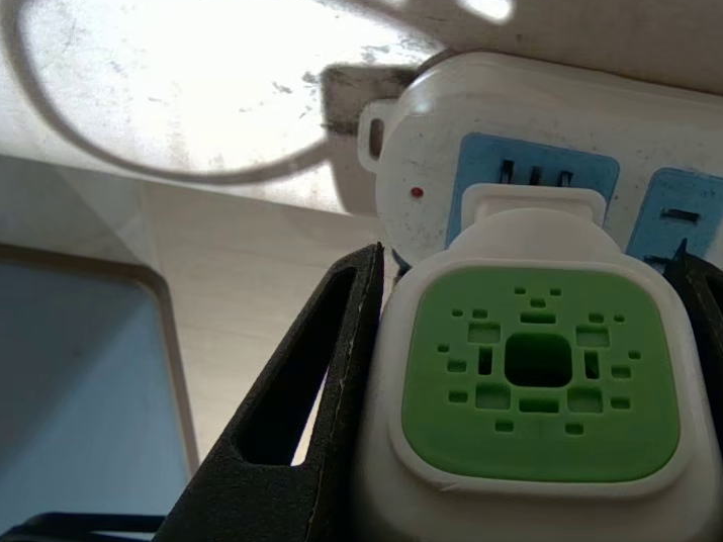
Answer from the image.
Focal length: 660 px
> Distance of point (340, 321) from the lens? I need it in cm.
10.5 cm
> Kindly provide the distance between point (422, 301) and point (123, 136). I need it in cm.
15.1 cm
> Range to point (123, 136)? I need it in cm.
21.1 cm
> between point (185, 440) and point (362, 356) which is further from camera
Point (185, 440)
